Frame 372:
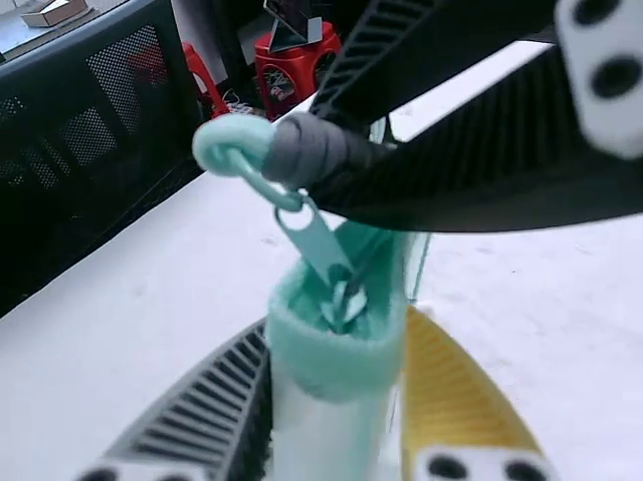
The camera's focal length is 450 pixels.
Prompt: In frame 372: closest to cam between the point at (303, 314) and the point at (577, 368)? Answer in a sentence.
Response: Weighing the point at (303, 314) against the point at (577, 368) for camera distance, the nearer is the point at (303, 314).

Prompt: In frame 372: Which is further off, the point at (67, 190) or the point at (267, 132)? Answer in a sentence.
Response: Seen from the camera, of the point at (67, 190) and the point at (267, 132) the further one is the point at (67, 190).

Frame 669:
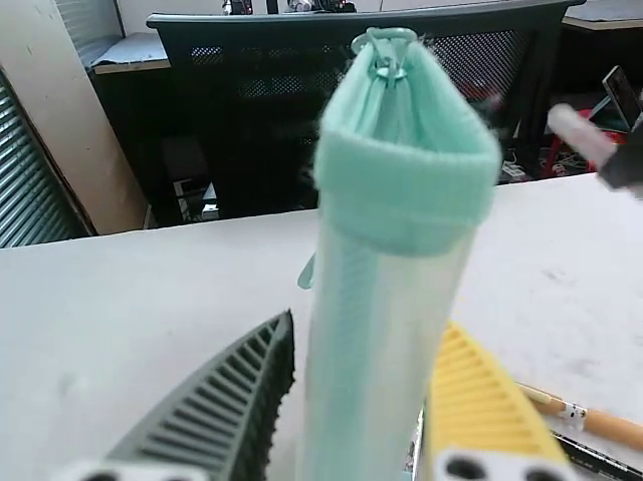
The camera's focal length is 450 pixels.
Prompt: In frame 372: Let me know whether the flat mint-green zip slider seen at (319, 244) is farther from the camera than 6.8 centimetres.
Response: Yes

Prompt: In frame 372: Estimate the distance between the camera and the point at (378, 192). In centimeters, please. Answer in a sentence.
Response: The camera is separated from the point at (378, 192) by 10.8 centimetres.

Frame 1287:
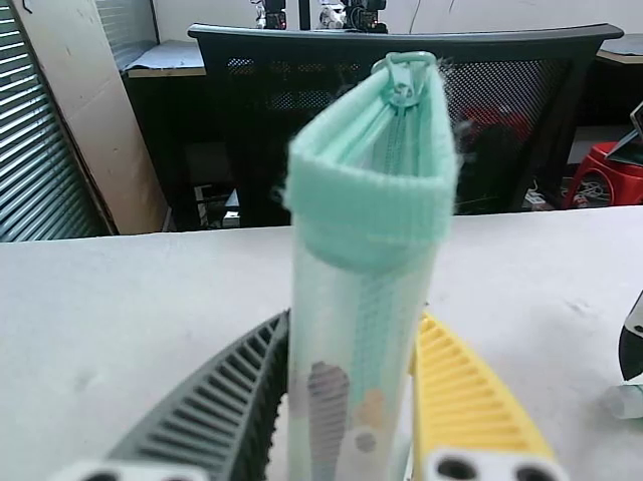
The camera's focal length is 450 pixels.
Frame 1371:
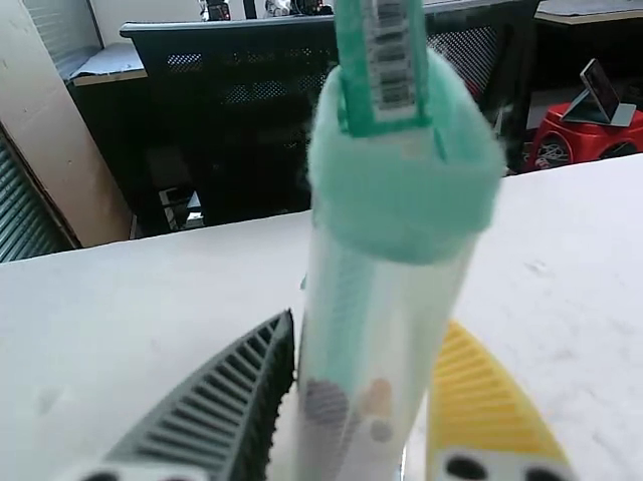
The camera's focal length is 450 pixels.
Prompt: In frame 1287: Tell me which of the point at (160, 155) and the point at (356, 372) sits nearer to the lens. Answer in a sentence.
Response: Comparing the point at (160, 155) with the point at (356, 372), the nearer to the camera is the point at (356, 372).

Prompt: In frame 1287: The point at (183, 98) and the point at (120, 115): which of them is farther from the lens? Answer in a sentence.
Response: Measured from the camera, the farther of the point at (183, 98) and the point at (120, 115) is the point at (183, 98).

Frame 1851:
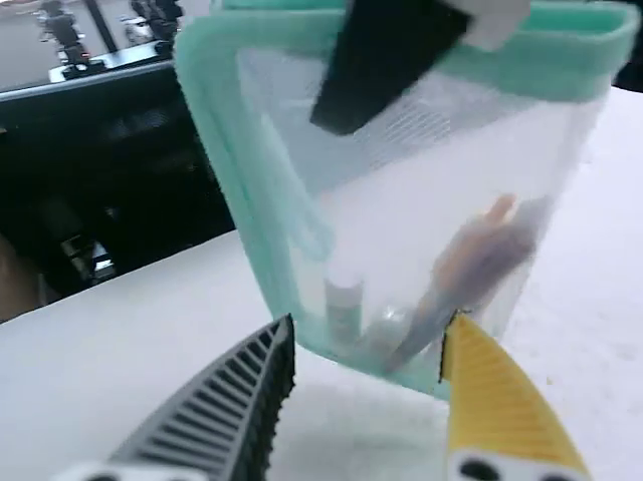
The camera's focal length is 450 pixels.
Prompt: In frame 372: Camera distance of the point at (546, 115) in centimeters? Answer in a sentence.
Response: The z-distance from the camera to the point at (546, 115) is 7.9 centimetres.

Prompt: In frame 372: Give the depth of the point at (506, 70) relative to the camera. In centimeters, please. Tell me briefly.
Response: The depth of the point at (506, 70) is 58.7 centimetres.

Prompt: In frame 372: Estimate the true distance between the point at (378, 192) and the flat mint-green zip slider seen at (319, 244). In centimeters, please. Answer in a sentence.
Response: Between the point at (378, 192) and the flat mint-green zip slider seen at (319, 244), the distance is 2.0 centimetres.

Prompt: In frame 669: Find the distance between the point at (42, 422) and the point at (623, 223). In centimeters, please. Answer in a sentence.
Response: The real-world distance between the point at (42, 422) and the point at (623, 223) is approximately 50.0 centimetres.

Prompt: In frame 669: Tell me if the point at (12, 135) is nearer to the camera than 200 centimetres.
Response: Yes

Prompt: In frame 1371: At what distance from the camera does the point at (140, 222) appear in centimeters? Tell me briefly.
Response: The point at (140, 222) is at a depth of 132.8 centimetres.

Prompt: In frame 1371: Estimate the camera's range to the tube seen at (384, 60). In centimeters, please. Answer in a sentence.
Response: As far as I can tell, the tube seen at (384, 60) is 7.2 centimetres from the camera.

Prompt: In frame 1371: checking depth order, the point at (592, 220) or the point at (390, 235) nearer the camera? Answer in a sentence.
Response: Of the two, the point at (592, 220) and the point at (390, 235), the one nearest the camera is the point at (390, 235).

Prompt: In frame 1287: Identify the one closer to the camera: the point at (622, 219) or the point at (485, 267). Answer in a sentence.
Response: Of the point at (622, 219) and the point at (485, 267), the camera is closer to the point at (485, 267).

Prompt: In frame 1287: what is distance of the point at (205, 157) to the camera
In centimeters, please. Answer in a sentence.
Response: In camera coordinates, the point at (205, 157) has a depth of 155.9 centimetres.

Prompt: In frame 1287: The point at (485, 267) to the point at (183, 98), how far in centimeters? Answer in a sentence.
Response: distance from the point at (485, 267) to the point at (183, 98) is roughly 122.6 centimetres

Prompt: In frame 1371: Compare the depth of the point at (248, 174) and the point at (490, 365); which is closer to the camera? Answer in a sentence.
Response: From the camera's viewpoint, the closer of the point at (248, 174) and the point at (490, 365) is the point at (490, 365).

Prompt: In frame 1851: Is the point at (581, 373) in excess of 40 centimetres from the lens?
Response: No

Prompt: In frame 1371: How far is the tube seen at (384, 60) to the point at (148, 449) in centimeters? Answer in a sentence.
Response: The straight-line distance between the tube seen at (384, 60) and the point at (148, 449) is 7.7 centimetres.

